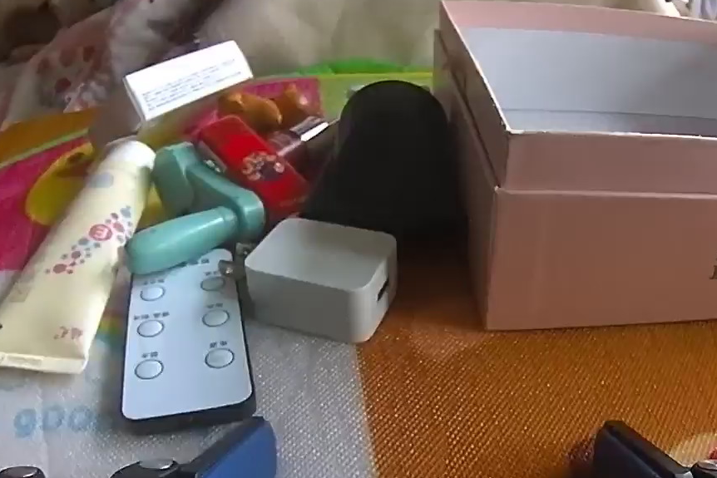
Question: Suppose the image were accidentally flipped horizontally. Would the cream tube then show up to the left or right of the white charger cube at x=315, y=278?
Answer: right

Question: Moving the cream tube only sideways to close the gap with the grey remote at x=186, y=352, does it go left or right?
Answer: right

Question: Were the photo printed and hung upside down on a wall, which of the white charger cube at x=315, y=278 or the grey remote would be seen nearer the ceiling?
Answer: the grey remote

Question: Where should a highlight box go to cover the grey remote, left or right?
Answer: left

